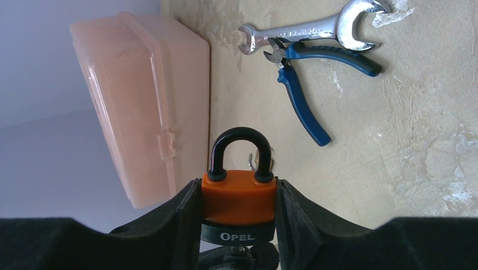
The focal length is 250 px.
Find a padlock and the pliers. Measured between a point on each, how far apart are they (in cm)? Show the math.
Padlock: pixel (238, 190), depth ≈ 12.9 cm
Pliers: pixel (297, 52), depth ≈ 27.7 cm
Difference in the image plane ≈ 14.1 cm
Depth difference = 27.7 − 12.9 = 14.8 cm
Total distance = √(difference in the image plane² + depth difference²) = √(14.1² + 14.8²) = 20.4 cm
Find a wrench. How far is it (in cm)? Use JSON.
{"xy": [336, 27], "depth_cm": 24.2}
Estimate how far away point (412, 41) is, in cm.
20.0
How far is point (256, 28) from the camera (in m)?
0.350
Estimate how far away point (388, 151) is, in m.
0.247
